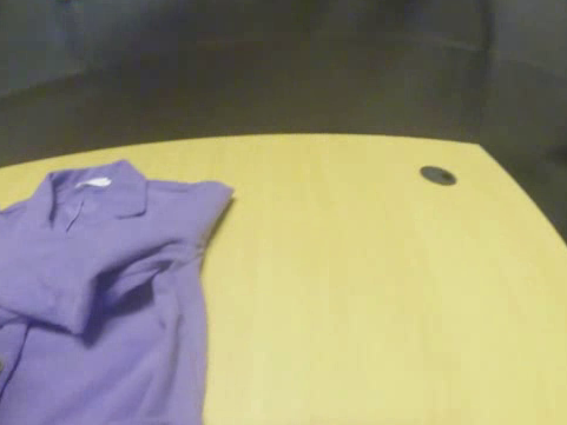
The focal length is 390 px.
> Find the depth of the surface at (232, 271).
around 36.6 cm
> Compared with the surface at (399, 294), is the surface at (448, 244) farther from the camera? (Y/N)
Y
> How far does the camera sit from the surface at (114, 139)?
around 65.5 cm
> Who's closer to the camera, the surface at (307, 338) or the surface at (213, 158)?
the surface at (307, 338)
> Tell me the distance from the viewpoint to the surface at (32, 57).
around 53.6 cm
> Please compute the straight-line distance between the surface at (399, 294) and the surface at (448, 244).
around 11.9 cm
